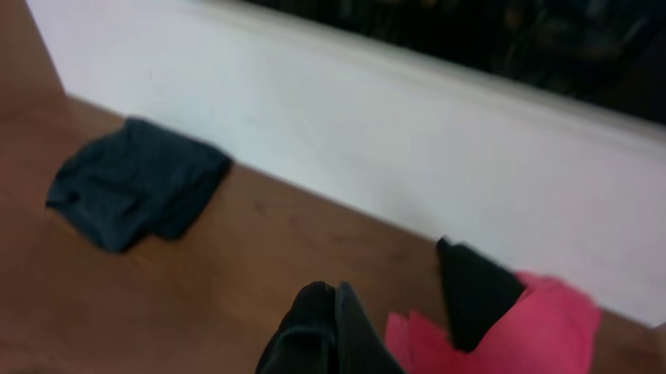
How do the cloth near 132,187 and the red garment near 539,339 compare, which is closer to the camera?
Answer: The closer one is the red garment.
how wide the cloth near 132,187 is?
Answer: Around 0.282 meters across.
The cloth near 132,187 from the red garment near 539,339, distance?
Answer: Somewhere around 0.856 meters.
